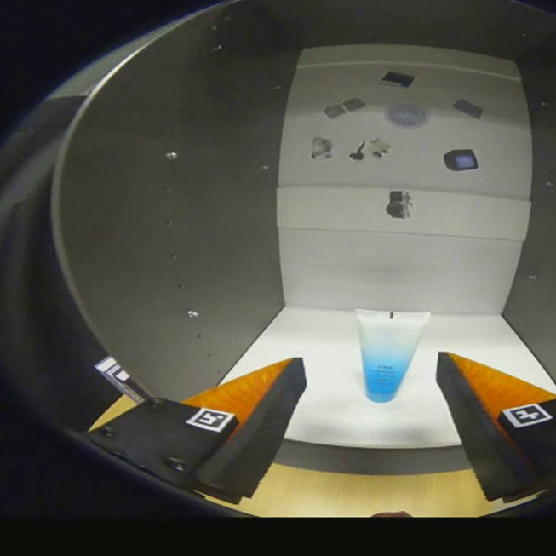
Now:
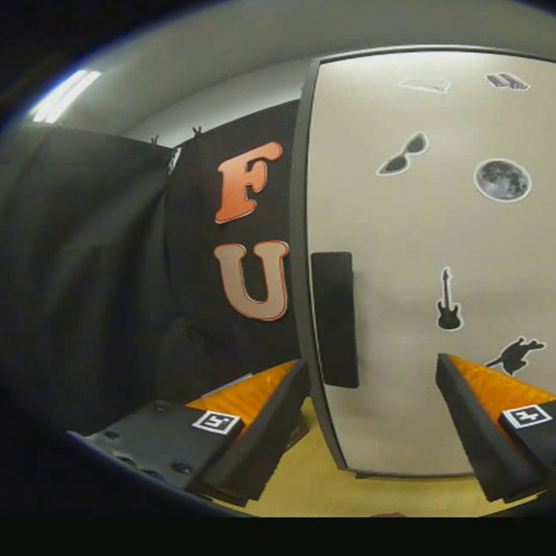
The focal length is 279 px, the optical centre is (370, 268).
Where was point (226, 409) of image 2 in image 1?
on the gripper
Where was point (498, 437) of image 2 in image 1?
on the gripper
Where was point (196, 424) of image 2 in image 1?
on the gripper
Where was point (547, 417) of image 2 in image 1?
on the gripper
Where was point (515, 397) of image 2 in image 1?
on the gripper
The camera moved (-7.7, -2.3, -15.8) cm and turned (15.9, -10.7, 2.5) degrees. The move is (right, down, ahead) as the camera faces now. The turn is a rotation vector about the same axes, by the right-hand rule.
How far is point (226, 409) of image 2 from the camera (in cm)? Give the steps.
In image 1: it moves with the camera, so can't triangulate
Depth ≈ 8.8 cm
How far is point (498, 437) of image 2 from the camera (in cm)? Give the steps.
In image 1: it moves with the camera, so can't triangulate
Depth ≈ 7.2 cm
